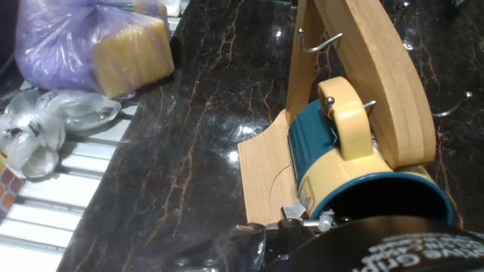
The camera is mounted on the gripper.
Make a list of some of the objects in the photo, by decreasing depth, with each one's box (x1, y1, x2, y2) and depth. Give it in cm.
yellow sponge: [92, 18, 174, 98], 42.2 cm
clear plastic bag: [15, 0, 174, 97], 39.9 cm
purple plastic bag: [15, 0, 169, 93], 39.1 cm
clear plastic bag: [0, 91, 121, 178], 36.5 cm
yellow and teal mug: [288, 77, 452, 224], 18.9 cm
wooden mug rack: [238, 0, 436, 224], 18.1 cm

